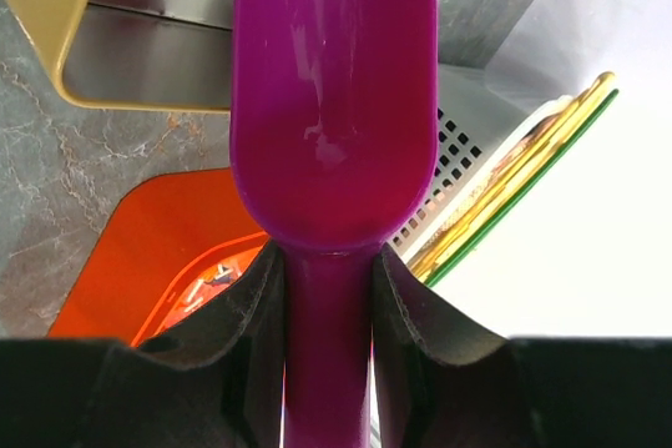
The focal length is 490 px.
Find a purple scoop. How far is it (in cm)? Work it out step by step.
Position in the image: (333, 132)
Endpoints: (235, 175), (430, 178)
Size in pixels = √((430 - 235)² + (178 - 175)²) = 195 px
True size ≈ 5.1 cm
Depth = focal length × true size / size in pixels = 490 × 5.1 / 195 = 12.8 cm
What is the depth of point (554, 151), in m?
0.418
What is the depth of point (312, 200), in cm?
12.2
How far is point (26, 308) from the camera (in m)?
0.260
